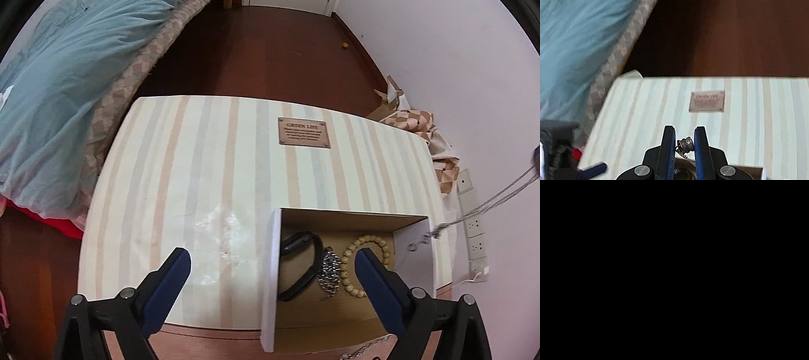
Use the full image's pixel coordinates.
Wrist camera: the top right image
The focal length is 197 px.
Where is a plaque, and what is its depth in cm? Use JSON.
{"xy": [707, 102], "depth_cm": 40.8}
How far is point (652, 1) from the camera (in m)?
0.873
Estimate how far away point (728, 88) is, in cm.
40.9
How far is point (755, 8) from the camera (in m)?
1.220
